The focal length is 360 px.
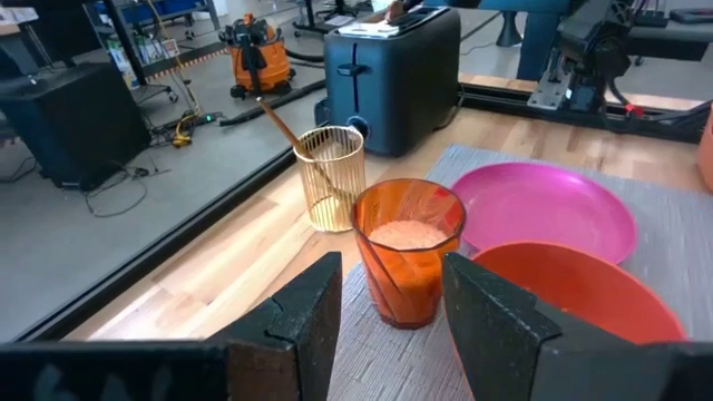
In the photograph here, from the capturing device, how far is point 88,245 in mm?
1812

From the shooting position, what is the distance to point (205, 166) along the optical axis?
2.373m

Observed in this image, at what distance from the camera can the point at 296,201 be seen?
1.613 feet

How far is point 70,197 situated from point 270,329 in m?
2.738

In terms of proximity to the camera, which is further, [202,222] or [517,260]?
[202,222]

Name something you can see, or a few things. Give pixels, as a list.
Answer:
- gold spoon (279, 117)

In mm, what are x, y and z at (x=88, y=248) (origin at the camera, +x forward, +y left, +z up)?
(1797, 1362, -225)

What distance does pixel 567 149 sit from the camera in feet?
1.809

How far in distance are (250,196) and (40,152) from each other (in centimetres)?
234.3

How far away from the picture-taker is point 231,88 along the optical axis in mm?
3404

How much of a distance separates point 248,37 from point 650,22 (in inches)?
116.31

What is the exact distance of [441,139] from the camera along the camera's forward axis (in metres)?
0.599

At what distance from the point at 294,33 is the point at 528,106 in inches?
196.86

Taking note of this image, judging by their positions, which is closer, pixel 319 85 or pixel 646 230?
pixel 646 230

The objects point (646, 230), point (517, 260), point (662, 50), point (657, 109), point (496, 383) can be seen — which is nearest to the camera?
point (496, 383)

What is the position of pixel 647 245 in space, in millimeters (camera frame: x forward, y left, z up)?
(385, -310, -45)

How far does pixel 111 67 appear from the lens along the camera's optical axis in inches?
90.68

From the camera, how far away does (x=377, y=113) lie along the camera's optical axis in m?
0.506
